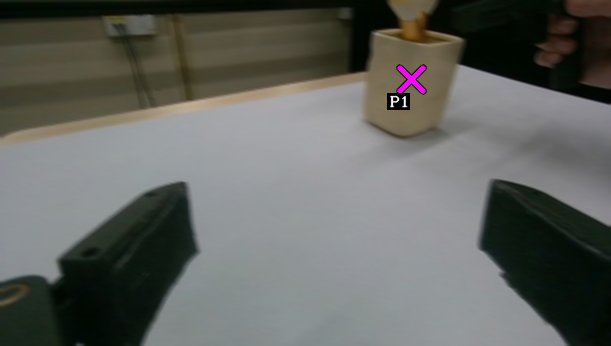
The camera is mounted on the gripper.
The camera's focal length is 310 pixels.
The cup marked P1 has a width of 3.8 inches.
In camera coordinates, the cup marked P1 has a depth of 13.1 inches.
